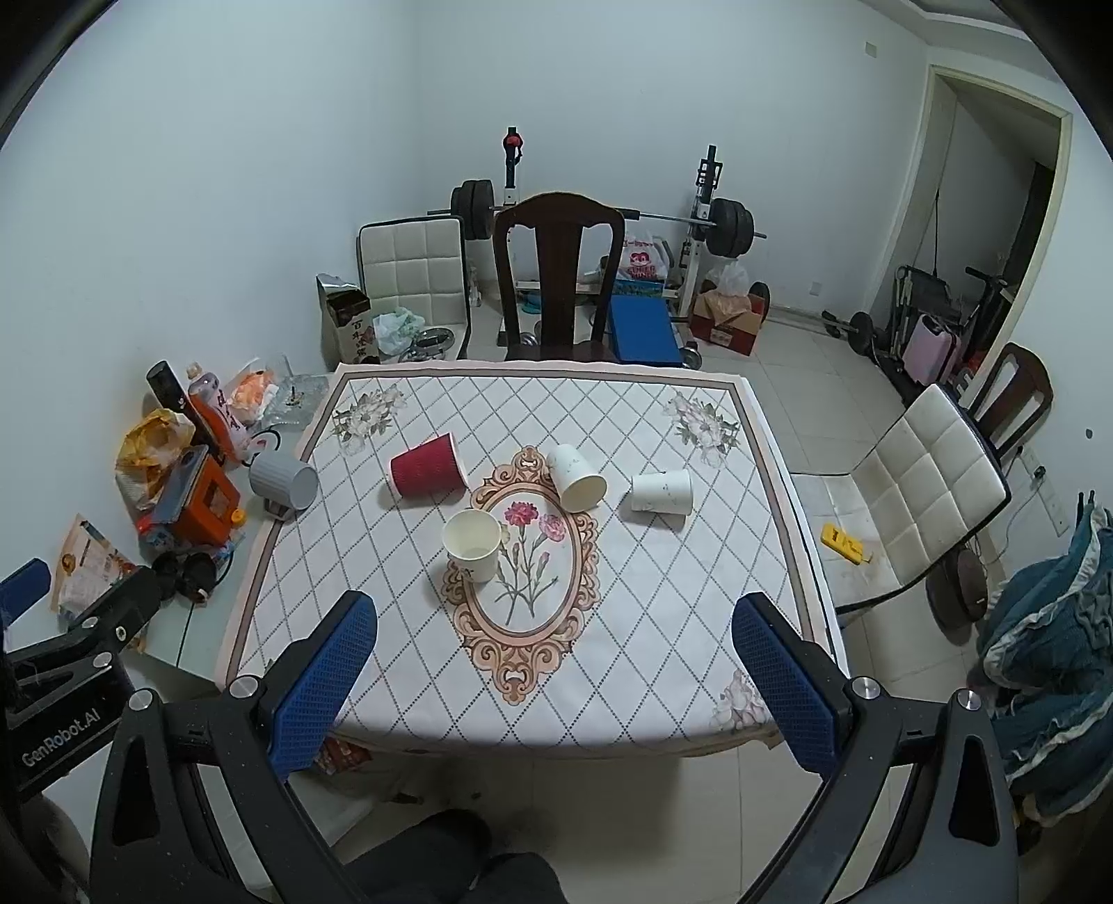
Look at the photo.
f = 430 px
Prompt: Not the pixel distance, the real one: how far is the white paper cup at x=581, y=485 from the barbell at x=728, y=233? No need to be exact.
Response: 1.87 meters

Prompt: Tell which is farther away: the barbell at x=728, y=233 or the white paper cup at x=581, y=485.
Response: the barbell

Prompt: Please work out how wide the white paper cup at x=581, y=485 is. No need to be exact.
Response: 0.06 meters

